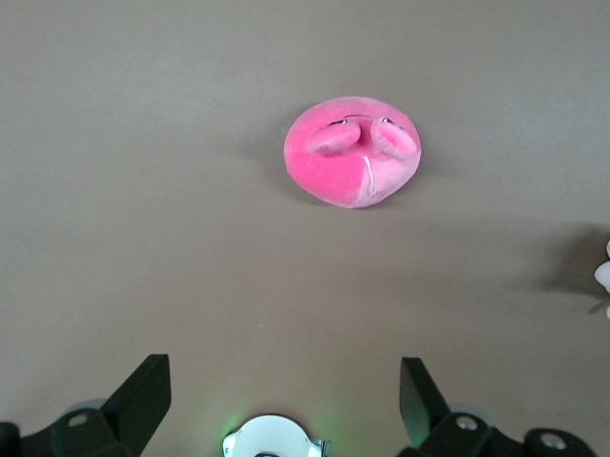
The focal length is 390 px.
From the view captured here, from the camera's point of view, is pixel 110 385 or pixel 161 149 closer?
pixel 161 149

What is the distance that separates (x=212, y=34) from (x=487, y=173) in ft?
1.53

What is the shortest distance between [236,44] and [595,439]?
0.90 meters

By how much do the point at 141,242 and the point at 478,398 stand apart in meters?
0.65

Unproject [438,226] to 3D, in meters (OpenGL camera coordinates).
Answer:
(0.214, 0.003, -0.622)

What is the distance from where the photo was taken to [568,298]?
631 mm

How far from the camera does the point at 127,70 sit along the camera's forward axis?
605 mm

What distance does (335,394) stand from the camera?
0.70 m

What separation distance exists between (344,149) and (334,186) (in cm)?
6.2

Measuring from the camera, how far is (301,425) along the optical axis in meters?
0.71

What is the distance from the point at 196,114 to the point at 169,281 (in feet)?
0.93

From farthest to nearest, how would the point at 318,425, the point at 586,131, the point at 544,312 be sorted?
1. the point at 318,425
2. the point at 544,312
3. the point at 586,131

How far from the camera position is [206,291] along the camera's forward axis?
2.205ft

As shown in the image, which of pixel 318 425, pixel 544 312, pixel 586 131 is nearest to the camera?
pixel 586 131

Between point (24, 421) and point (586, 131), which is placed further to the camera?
point (24, 421)

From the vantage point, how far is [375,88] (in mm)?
586

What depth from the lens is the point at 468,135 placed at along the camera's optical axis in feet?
1.94

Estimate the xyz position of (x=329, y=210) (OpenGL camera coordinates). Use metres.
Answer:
(0.040, 0.029, -0.629)

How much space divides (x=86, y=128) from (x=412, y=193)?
53.0 centimetres

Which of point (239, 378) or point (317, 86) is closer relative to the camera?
point (317, 86)

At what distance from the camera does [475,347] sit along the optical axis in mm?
660

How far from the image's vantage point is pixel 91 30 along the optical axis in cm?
59.7

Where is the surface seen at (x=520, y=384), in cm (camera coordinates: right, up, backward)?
(37.6, -27.3, -66.8)
